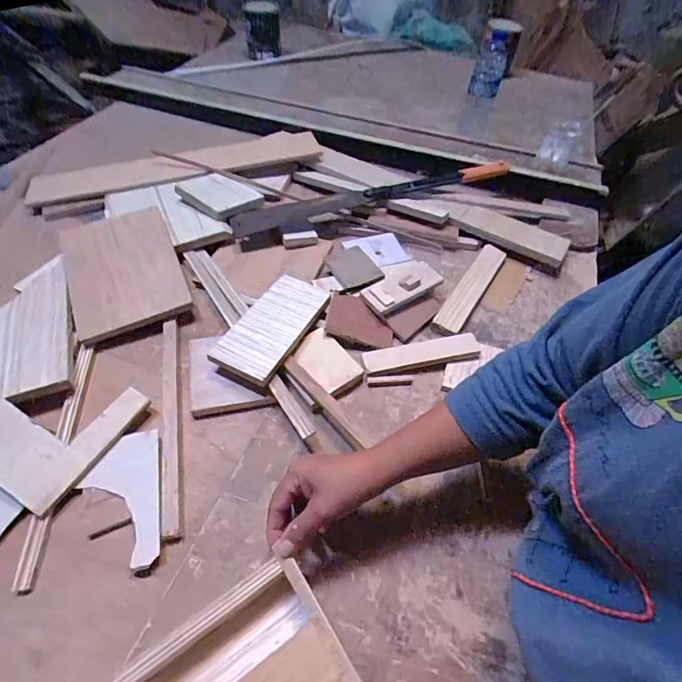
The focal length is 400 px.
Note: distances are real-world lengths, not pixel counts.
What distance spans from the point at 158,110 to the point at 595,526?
1257mm

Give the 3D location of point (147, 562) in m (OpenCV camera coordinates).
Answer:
(-0.197, 0.224, 0.405)

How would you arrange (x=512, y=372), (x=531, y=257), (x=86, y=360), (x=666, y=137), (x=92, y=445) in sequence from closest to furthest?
(x=512, y=372) < (x=92, y=445) < (x=86, y=360) < (x=531, y=257) < (x=666, y=137)

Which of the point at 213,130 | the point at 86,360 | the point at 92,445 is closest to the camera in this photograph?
the point at 92,445

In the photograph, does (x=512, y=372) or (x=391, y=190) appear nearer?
(x=512, y=372)

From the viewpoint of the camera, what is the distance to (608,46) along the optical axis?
4.403 feet

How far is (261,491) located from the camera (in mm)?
467

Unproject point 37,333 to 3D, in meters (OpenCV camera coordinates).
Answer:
(-0.414, -0.010, 0.546)

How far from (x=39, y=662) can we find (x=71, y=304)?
43.1 centimetres

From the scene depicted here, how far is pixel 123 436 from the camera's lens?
1.588 ft

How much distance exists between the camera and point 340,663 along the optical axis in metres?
0.328

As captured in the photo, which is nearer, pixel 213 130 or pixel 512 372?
pixel 512 372

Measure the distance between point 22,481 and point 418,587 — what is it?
44.1 centimetres

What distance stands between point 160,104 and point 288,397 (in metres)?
0.943

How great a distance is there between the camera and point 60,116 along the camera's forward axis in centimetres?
152.8

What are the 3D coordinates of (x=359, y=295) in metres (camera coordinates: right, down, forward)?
(0.029, -0.070, 0.613)

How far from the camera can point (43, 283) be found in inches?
23.67

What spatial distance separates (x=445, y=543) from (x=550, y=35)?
1550mm

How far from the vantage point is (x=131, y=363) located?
57.0cm

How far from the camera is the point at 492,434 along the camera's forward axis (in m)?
0.367

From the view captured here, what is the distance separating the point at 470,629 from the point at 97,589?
373mm

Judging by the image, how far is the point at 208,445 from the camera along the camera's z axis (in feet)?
1.643

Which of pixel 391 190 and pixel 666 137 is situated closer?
pixel 391 190
